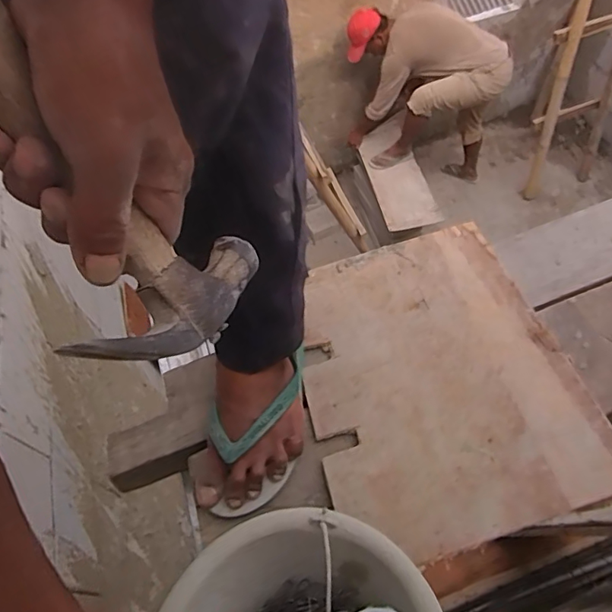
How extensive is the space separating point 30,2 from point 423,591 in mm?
480

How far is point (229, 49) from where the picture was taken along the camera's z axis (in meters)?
0.302

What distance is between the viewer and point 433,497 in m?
0.504

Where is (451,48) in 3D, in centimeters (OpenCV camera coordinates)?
(69.9, -123.9, 234.2)

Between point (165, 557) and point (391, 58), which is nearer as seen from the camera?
point (165, 557)

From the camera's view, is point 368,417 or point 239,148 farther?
point 368,417

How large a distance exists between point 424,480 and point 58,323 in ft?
3.998

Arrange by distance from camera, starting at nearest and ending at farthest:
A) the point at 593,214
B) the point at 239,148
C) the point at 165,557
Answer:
1. the point at 239,148
2. the point at 593,214
3. the point at 165,557

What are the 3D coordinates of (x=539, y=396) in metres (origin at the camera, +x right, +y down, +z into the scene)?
(0.257, 0.100, 0.543)

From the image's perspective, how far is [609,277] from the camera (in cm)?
63.1

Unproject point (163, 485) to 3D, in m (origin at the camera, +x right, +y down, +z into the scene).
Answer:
(-0.506, 0.639, 1.801)

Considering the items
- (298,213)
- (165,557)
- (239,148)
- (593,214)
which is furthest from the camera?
(165,557)

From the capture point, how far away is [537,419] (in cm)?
52.9

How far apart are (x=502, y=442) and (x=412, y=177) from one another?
94.15 inches

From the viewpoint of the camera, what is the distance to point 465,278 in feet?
2.156

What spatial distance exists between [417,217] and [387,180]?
10.76 inches

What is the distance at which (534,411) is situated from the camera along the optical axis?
0.534 metres

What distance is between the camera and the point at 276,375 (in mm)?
584

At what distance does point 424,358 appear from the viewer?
0.599 metres

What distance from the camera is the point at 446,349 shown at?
0.597 m

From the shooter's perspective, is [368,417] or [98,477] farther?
[98,477]

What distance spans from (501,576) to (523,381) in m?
1.914

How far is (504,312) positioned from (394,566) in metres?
0.331
